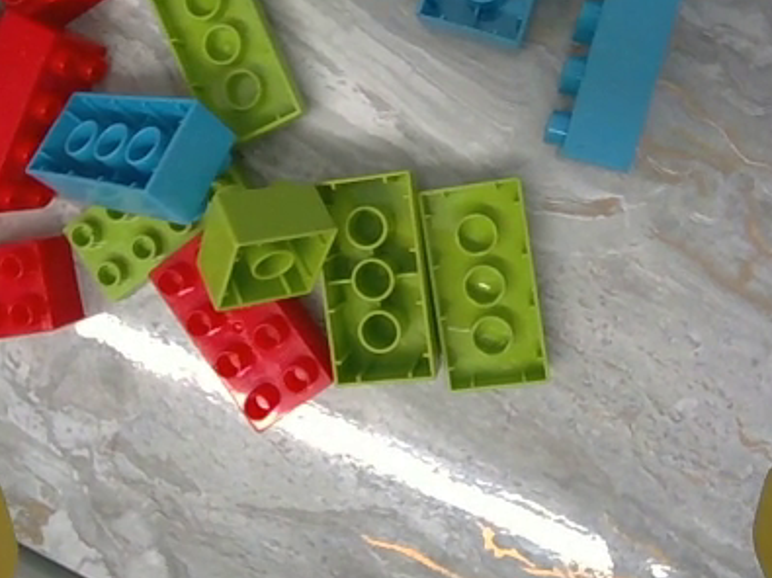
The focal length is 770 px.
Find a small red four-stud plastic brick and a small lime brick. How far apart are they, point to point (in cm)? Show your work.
Small red four-stud plastic brick: at (18, 284), depth ≈ 25.8 cm
Small lime brick: at (266, 241), depth ≈ 20.6 cm
Offset in the image plane ≈ 9.3 cm
Depth offset = 25.8 - 20.6 = 5.2 cm
Distance = √(offset in the image plane² + depth offset²) = √(9.3² + 5.2²) = 10.7 cm
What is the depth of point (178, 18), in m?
0.25
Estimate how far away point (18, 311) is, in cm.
25.8
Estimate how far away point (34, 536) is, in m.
0.28
